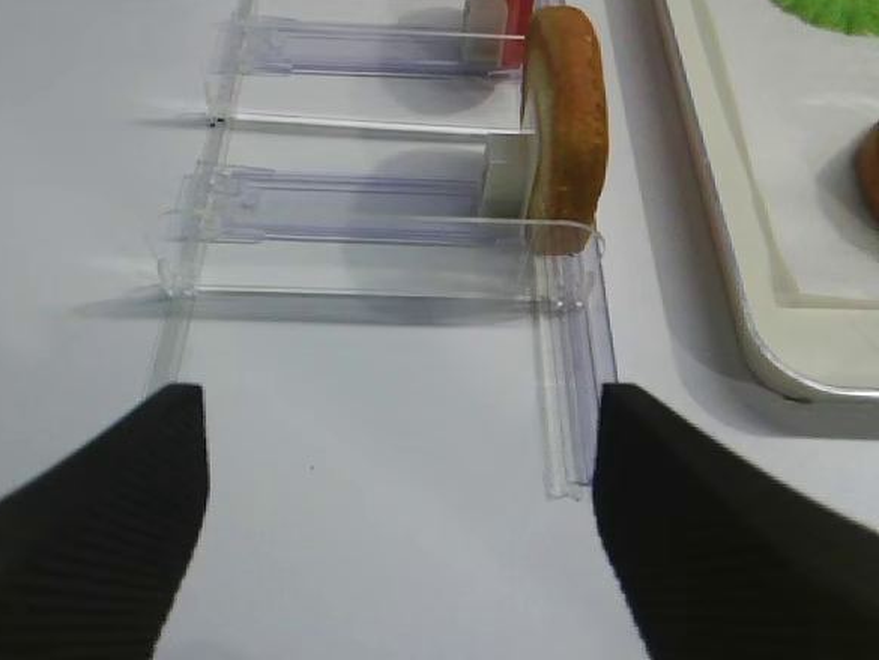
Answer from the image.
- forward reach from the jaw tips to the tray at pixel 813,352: 0.156 m.
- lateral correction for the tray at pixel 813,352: Right.
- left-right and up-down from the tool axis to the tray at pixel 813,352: Right 0.164 m / down 0.069 m.
